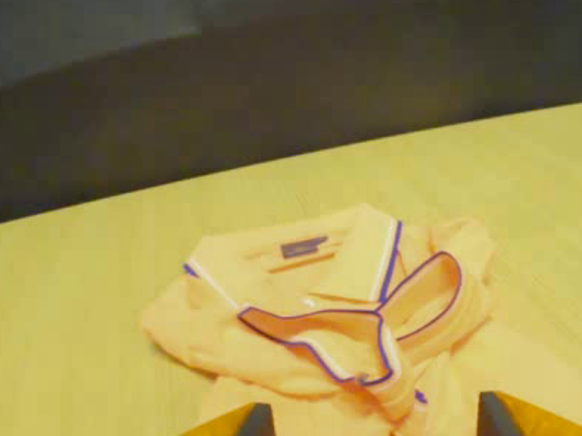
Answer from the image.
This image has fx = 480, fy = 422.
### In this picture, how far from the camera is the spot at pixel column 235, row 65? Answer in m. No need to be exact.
About 0.54 m.

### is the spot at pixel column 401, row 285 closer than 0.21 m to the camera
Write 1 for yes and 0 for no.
0

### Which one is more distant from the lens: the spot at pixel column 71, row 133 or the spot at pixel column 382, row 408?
The spot at pixel column 71, row 133.

